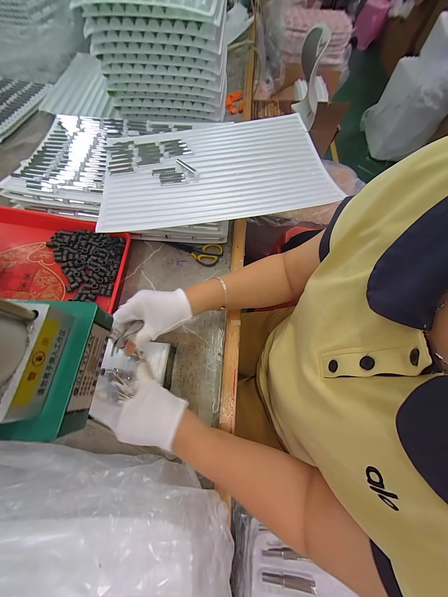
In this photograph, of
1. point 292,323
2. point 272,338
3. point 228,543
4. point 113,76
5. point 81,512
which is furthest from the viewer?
point 113,76

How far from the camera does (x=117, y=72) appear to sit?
536 mm

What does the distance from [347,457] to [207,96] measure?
32.63 inches

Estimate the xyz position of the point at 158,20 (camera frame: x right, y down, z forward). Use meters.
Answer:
(-0.147, -0.625, 0.458)

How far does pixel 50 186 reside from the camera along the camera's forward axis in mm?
450

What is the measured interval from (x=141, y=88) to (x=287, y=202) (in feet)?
1.79

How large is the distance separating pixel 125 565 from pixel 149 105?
0.93 metres

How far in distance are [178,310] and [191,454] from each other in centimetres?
18.8

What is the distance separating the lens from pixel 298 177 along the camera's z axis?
46.4 cm

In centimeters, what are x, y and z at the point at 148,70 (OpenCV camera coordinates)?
(-19.7, -59.4, 53.0)

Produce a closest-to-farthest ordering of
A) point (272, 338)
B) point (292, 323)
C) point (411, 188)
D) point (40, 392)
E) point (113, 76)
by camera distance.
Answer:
point (40, 392) → point (411, 188) → point (292, 323) → point (272, 338) → point (113, 76)

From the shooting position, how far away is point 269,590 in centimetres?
30.2

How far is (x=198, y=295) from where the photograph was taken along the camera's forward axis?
33.4cm

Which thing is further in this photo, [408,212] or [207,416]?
[207,416]

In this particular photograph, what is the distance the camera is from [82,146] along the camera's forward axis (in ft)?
1.72

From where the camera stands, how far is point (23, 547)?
8.84 inches

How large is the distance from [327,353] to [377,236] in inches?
5.11

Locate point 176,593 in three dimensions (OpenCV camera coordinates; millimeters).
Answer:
(-49, 301, 207)

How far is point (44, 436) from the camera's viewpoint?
5.34 inches

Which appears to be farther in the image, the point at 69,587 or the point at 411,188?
the point at 69,587

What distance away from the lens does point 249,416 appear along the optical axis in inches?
17.55

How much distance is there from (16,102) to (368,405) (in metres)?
1.28
